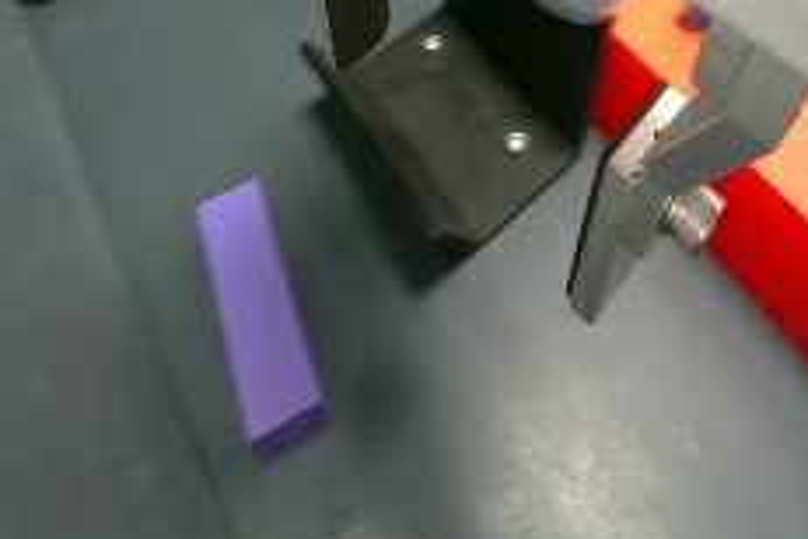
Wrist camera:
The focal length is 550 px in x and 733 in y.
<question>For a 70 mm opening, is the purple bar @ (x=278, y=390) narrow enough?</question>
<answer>yes</answer>
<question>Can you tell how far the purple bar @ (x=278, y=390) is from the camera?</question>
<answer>230 mm</answer>
